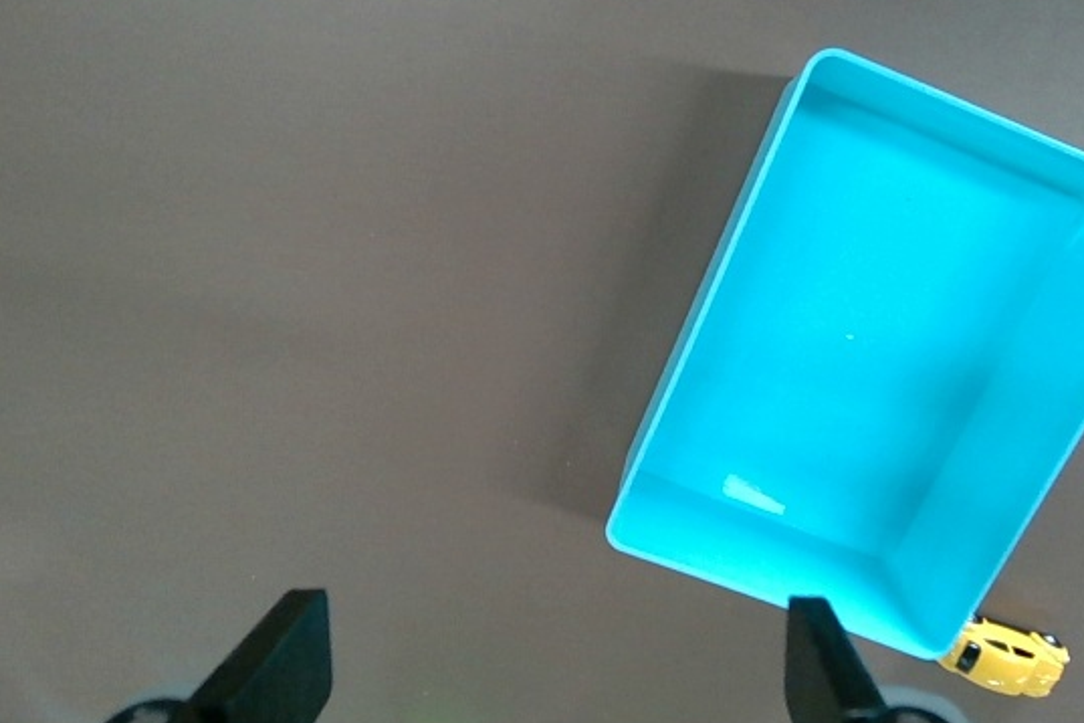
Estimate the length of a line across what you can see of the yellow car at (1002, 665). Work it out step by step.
Real span ≈ 5.1 cm
Edge pixels: (996, 692), (1013, 627)
Apparent span = √((1013 − 996)² + (692 − 627)²) = 67 px
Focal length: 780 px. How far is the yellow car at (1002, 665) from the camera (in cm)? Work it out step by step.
Depth = focal length × real span ÷ apparent span = 780 × 5.1 ÷ 67 = 59.4 cm
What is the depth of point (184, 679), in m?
0.659
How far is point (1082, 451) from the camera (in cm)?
57.2
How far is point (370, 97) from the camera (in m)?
0.520
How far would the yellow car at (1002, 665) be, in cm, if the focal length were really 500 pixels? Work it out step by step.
Depth = focal length × real span ÷ apparent span = 500 × 5.1 ÷ 67 = 38.1 cm
